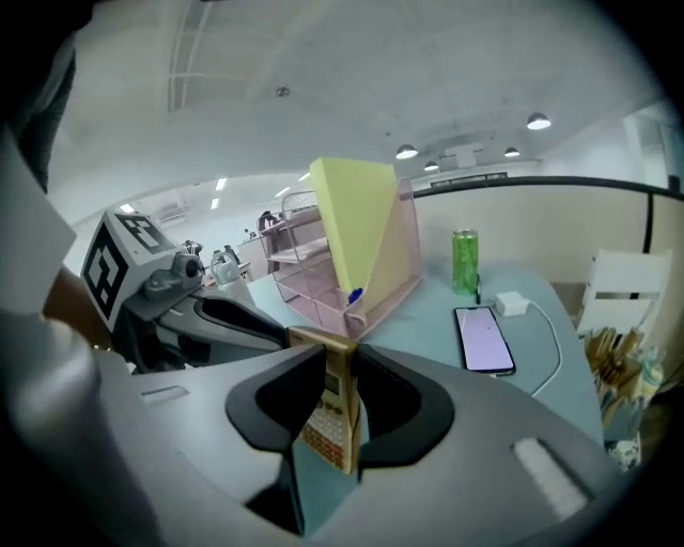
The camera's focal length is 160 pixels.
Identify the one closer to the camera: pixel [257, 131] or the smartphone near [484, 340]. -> The smartphone near [484, 340]
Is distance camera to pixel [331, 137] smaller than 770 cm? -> Yep
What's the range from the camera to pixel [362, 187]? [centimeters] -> Roughly 31.3 cm
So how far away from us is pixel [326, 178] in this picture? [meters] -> Roughly 0.255 m
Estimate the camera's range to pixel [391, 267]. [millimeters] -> Roughly 406 mm
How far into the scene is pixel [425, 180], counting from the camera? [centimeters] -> Roughly 590.2 cm
